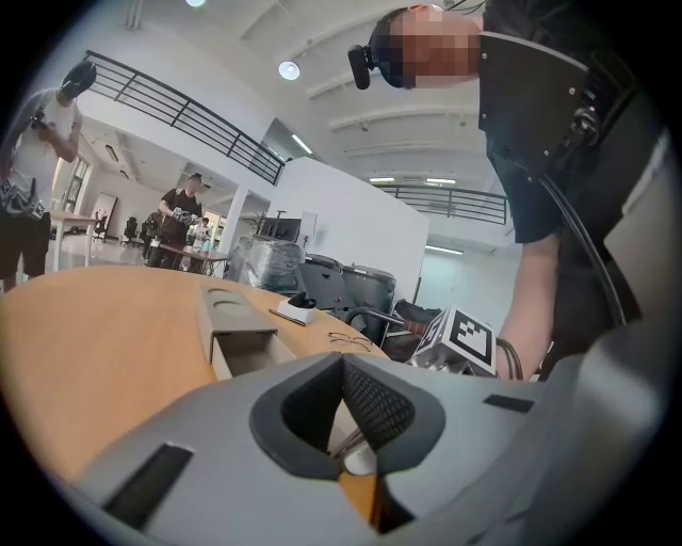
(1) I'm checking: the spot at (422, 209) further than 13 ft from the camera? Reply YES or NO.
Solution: YES
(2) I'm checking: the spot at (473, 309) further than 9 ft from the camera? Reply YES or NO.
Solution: YES
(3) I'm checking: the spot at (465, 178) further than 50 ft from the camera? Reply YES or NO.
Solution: NO
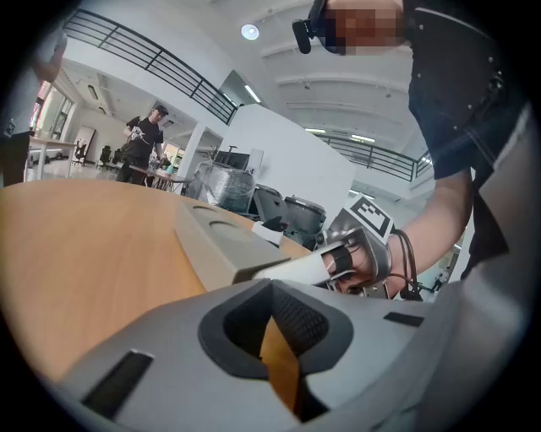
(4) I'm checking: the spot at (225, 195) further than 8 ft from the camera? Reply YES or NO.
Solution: NO
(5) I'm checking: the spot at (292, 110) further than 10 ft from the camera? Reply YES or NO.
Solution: YES
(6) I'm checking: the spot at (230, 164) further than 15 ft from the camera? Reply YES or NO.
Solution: NO
